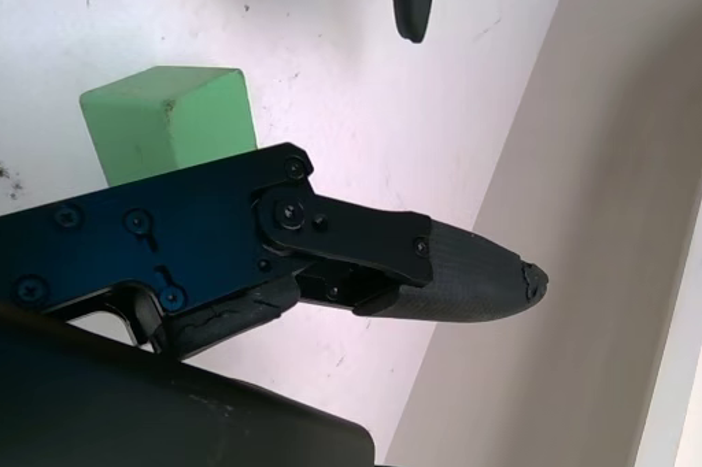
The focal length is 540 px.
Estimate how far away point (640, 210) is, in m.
0.848
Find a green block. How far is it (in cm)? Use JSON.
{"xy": [159, 121], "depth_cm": 19.7}
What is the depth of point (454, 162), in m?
0.625
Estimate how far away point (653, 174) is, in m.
0.862
